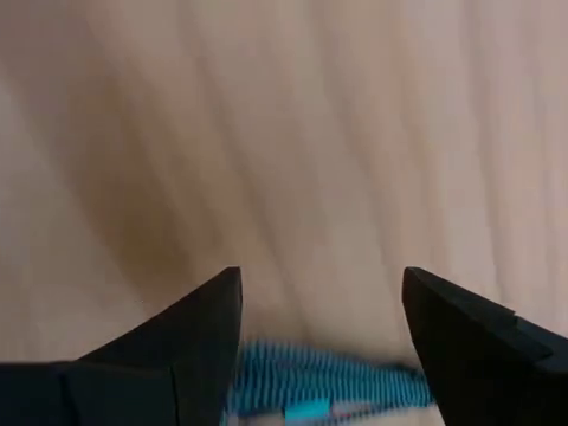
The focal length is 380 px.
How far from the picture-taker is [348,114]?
0.434ft

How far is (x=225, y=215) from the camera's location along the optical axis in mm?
126

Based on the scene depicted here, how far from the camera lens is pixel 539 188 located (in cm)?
16.8

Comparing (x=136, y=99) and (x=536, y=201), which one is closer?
(x=136, y=99)

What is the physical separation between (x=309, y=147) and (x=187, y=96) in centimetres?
4.2

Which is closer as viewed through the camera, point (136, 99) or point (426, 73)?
point (136, 99)

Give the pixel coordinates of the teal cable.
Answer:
(312,385)

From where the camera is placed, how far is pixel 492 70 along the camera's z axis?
14.8cm

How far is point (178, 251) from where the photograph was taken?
123mm

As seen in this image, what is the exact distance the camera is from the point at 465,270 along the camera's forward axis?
163mm

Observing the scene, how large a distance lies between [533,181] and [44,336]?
0.195 m

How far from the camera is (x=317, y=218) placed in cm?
13.6

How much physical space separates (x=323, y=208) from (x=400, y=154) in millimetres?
36

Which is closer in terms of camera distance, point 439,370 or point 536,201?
point 439,370

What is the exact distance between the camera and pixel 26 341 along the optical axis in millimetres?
114

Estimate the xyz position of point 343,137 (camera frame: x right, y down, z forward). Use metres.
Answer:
(0.021, -0.026, 0.133)

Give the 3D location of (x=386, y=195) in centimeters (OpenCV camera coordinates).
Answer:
(3.8, -0.6, 14.3)

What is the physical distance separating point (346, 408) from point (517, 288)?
0.322 feet
